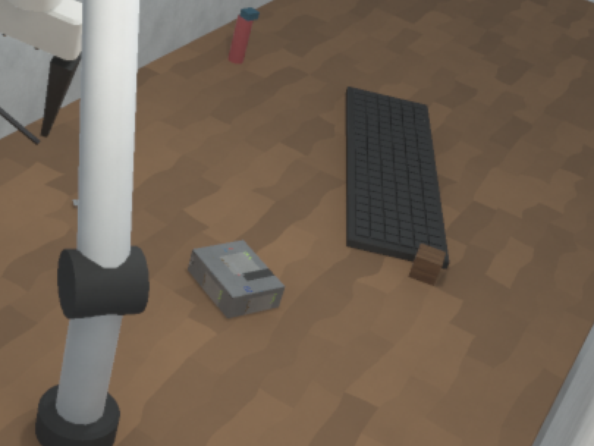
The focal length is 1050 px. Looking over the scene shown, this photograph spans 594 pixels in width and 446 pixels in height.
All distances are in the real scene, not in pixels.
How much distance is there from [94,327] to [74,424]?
113 millimetres

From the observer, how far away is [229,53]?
167.7cm

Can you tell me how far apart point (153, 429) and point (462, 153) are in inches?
31.47

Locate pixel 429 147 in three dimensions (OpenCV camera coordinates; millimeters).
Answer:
(192, -109, 1569)

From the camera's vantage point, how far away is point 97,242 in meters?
0.821

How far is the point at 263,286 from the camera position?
1.154 meters

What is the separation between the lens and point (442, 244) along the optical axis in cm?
135.5

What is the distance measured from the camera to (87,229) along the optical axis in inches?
32.33

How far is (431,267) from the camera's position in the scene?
50.54 inches

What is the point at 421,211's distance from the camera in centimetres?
140.3

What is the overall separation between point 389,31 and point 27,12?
41.63 inches

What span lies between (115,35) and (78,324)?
23.6 centimetres

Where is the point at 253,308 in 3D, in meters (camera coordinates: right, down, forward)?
(-0.048, 0.095, 1.156)

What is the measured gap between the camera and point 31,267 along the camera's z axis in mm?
1128
